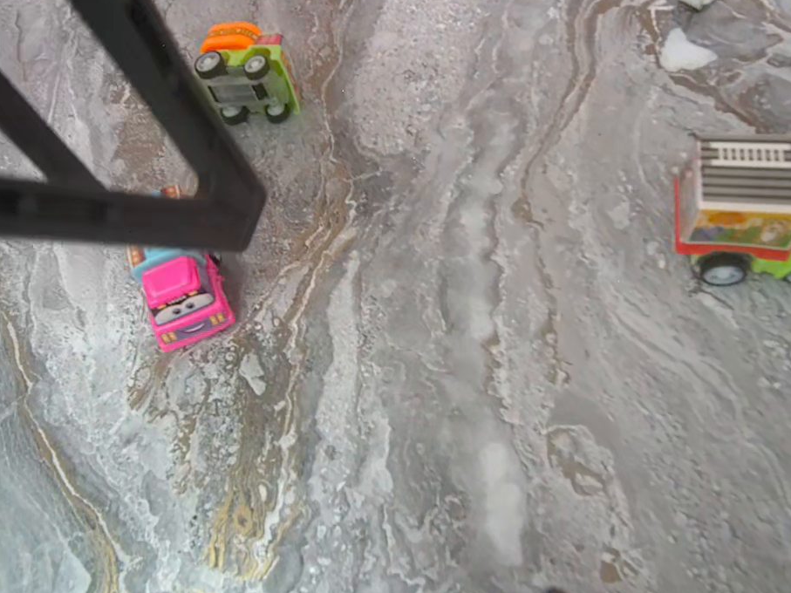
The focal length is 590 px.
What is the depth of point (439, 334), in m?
0.21
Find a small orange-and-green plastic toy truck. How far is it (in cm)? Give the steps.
Pixel: (762, 207)
Opposite edges: (765, 135), (765, 273)
Size in the image = 273 - 135 = 138 px
Actual size ≈ 3.9 cm
Distance from the camera = focal length · actual size / size in the image = 590 · 3.9 / 138 = 16.7 cm
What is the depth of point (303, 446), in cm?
20.4
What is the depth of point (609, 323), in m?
0.20
